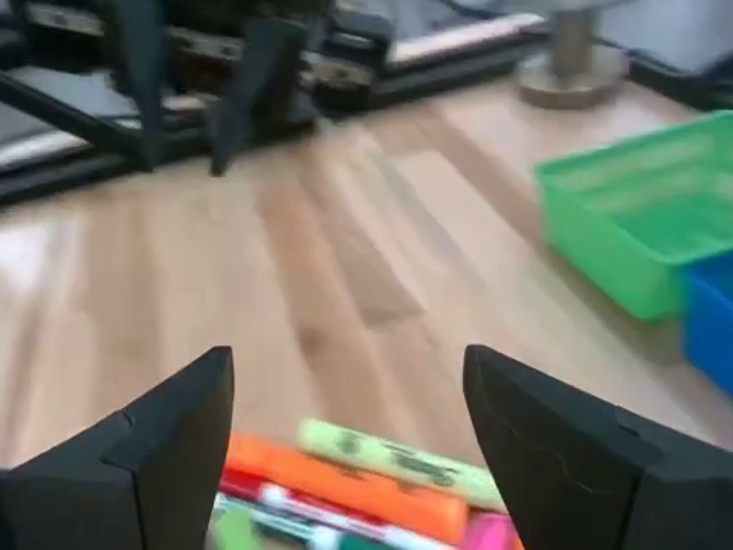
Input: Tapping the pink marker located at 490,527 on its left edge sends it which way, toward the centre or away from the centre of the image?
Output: away from the centre
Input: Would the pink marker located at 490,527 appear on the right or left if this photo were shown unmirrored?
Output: right
